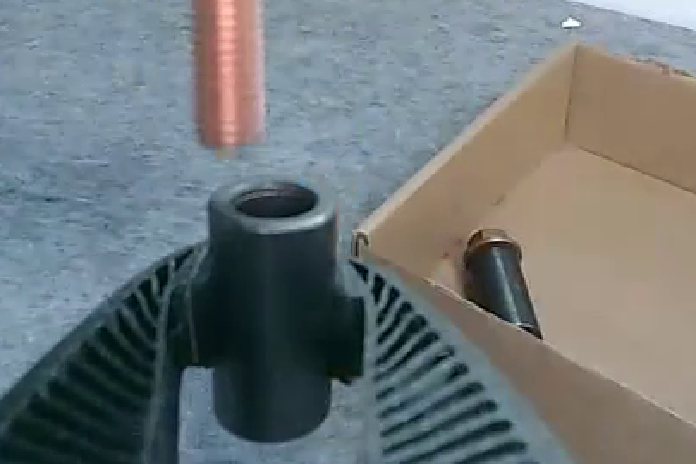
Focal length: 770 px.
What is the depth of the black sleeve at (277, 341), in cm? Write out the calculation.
True size ≈ 3.8 cm
Endpoints: (277, 181), (277, 442)
Apparent size = 442 - 181 = 261 px
Distance = focal length * true size / apparent size = 770 * 3.8 / 261 = 11.2 cm
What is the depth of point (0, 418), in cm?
8.4
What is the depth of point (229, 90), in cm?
10.3
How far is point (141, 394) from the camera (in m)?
0.092
